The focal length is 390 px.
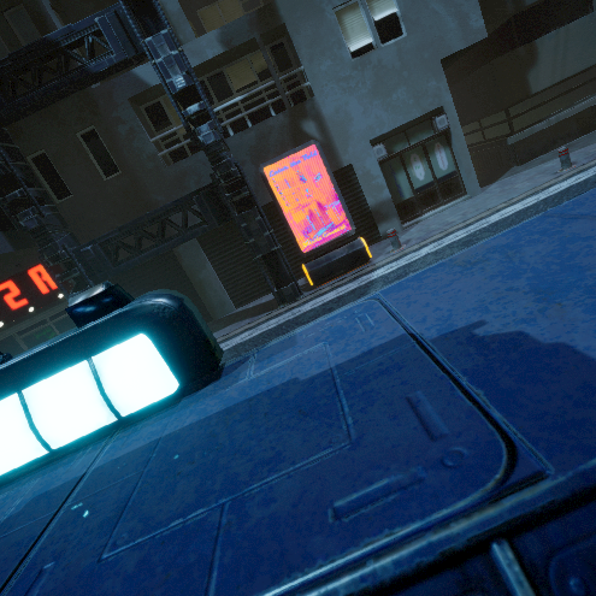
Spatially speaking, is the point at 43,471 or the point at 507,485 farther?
the point at 43,471

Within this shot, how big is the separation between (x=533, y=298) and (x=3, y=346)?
1545cm

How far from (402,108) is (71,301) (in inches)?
460

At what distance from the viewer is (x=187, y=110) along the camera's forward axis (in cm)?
900

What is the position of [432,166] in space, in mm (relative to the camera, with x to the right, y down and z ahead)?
(4265, -4107, 11832)

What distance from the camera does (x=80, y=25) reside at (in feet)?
28.9

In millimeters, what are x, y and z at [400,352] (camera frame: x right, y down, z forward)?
(302, 159, 1098)

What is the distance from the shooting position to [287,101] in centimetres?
1096

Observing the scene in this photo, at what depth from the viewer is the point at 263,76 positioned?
11689mm

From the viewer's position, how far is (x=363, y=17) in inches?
416

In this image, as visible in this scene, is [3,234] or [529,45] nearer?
[3,234]

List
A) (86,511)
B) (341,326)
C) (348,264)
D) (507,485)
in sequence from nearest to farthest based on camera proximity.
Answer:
(507,485) → (86,511) → (341,326) → (348,264)

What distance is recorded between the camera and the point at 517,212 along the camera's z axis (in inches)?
335

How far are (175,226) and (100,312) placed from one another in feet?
29.3

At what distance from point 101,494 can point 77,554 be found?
23cm

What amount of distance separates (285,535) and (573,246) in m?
1.21

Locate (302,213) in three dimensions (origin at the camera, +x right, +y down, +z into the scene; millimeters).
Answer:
(198, -2559, 11829)

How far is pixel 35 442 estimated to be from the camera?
1.53m

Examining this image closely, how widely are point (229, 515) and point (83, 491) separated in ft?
2.24

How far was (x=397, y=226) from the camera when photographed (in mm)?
11914

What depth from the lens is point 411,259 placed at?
8962 mm

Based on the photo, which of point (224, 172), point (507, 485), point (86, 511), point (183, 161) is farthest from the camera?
point (183, 161)

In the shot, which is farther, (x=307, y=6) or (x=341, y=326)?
(x=307, y=6)
